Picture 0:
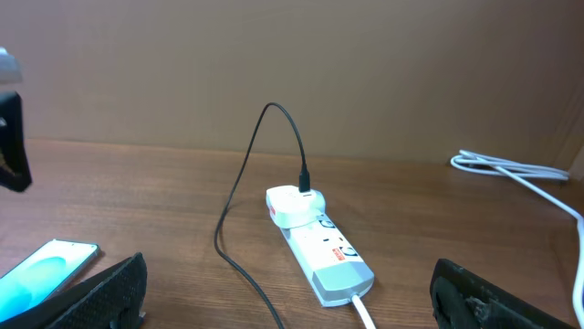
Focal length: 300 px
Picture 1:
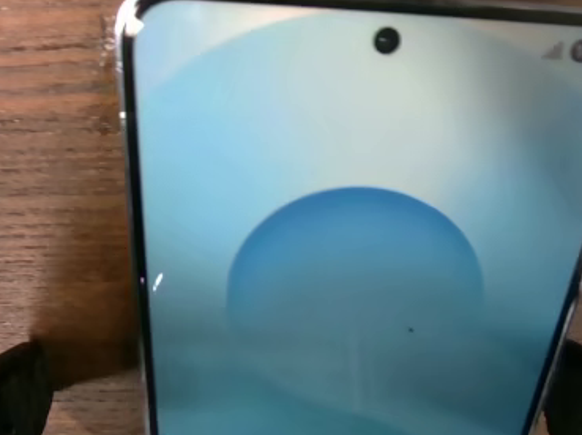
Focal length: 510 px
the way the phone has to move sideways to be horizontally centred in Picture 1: left.
